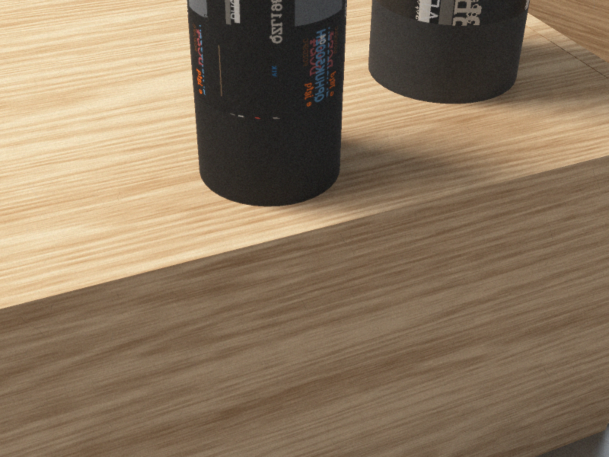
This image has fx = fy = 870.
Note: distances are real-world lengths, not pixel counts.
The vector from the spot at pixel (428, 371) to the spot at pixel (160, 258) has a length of 16 centimeters.
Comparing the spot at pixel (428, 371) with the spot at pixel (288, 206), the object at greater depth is the spot at pixel (428, 371).
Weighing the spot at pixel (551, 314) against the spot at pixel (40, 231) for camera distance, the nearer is the spot at pixel (40, 231).
